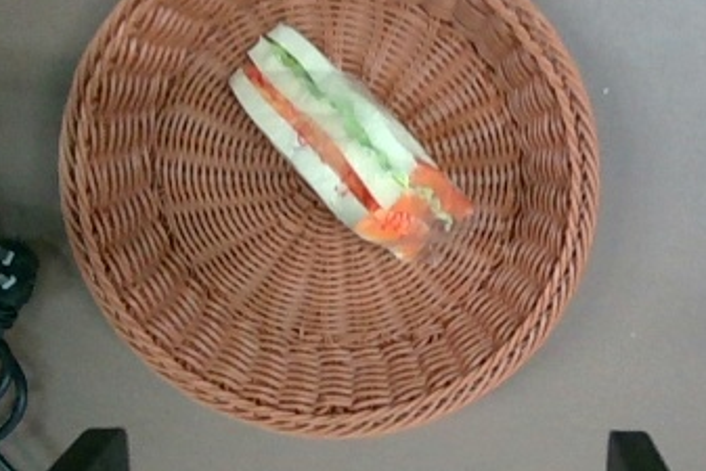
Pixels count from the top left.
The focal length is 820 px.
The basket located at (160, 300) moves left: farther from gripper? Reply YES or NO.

YES

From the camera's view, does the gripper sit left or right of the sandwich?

right

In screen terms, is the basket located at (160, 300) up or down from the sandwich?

down

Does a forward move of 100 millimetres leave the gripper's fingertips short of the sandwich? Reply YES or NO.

YES

